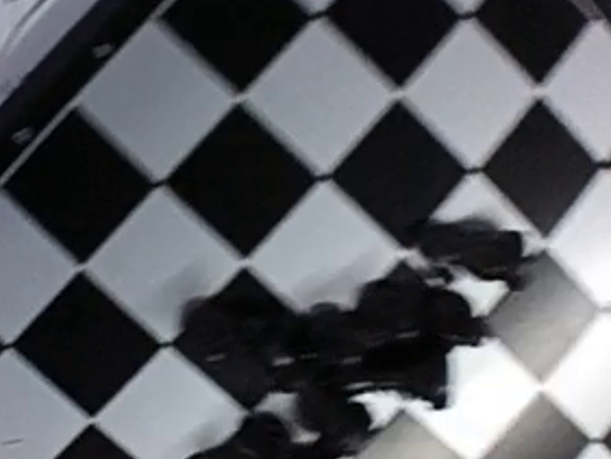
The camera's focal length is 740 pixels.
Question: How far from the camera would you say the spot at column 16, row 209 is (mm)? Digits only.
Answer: 191

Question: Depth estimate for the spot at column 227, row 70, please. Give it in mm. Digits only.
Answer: 196

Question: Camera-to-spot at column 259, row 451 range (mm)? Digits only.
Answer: 207

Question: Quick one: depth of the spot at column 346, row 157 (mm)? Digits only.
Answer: 204

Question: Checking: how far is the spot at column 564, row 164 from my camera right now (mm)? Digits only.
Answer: 216

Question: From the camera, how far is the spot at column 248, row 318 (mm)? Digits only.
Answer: 205

